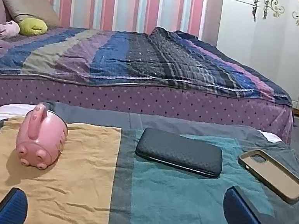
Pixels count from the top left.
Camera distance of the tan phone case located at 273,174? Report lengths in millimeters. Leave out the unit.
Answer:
387
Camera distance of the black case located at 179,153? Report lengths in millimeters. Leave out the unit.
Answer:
412
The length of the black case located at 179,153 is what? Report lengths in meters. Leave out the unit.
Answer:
0.156
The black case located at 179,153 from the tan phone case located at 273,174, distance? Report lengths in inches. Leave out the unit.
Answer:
7.7
